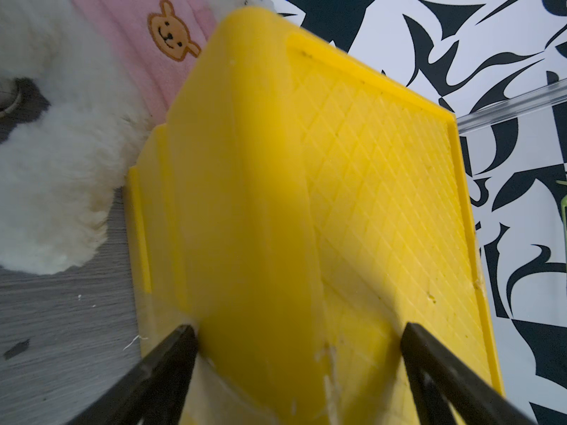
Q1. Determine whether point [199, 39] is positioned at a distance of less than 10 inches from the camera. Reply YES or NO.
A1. YES

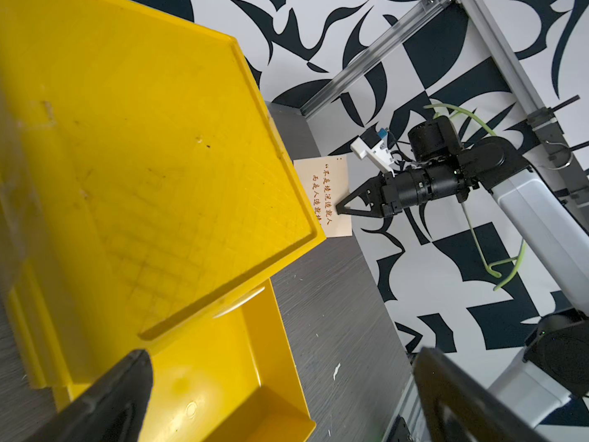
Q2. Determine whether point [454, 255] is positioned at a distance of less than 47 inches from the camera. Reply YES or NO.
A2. YES

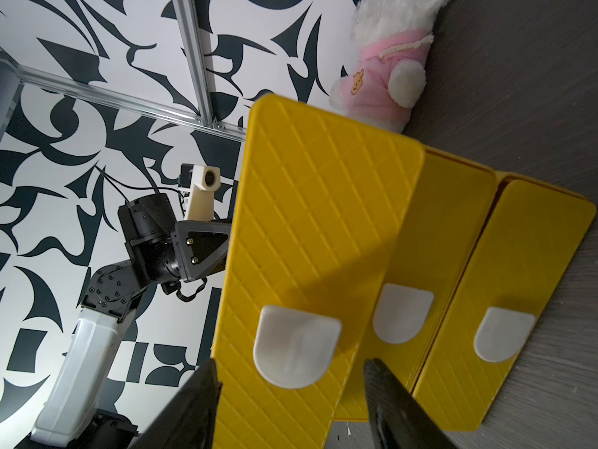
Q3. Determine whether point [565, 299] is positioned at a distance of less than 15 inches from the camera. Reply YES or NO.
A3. YES

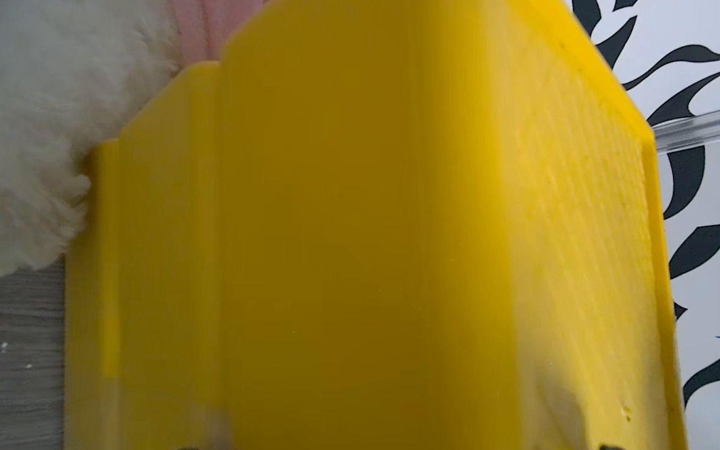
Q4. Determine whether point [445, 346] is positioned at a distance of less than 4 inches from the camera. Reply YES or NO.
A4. YES

